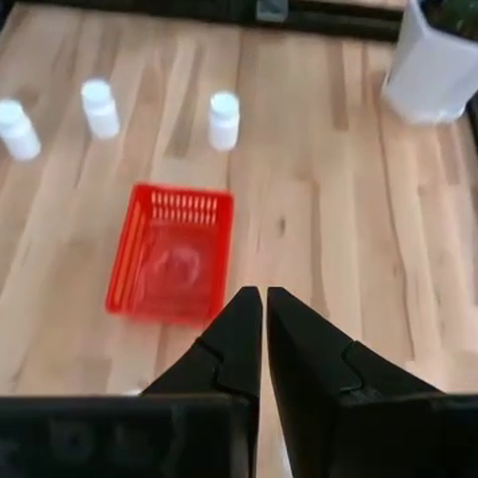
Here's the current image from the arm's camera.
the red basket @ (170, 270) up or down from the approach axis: Down
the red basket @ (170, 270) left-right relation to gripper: Left
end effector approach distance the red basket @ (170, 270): 35.6 cm
